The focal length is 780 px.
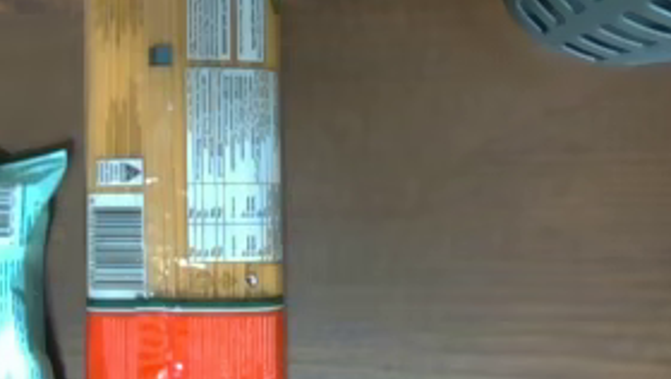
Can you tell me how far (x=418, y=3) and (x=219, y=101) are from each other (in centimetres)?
10.7

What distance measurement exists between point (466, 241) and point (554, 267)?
43 mm

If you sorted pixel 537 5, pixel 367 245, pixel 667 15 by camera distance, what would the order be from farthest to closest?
pixel 367 245 > pixel 537 5 > pixel 667 15

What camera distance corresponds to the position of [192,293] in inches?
12.49

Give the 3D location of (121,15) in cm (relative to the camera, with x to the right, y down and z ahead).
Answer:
(-8.9, -7.2, 32.1)

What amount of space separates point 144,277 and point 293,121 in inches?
3.84

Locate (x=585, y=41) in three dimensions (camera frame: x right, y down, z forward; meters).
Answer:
(0.096, -0.057, 0.306)

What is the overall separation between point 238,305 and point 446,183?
0.11 m

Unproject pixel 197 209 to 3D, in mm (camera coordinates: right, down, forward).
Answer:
(-57, 8, 318)

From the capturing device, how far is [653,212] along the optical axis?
1.199ft

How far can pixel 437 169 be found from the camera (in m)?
0.36

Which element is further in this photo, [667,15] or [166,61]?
[166,61]

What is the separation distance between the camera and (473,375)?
356 mm

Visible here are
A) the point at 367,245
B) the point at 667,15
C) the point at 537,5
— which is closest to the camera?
the point at 667,15

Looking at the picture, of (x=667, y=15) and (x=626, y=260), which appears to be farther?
(x=626, y=260)

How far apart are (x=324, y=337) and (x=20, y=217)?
0.14 meters

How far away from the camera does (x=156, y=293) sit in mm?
317

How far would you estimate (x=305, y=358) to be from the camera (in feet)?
1.15

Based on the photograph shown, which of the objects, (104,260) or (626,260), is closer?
(104,260)

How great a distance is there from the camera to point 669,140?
368mm

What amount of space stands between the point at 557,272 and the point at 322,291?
0.355 feet

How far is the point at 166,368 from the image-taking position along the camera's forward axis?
31.7 centimetres

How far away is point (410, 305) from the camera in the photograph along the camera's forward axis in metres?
0.36
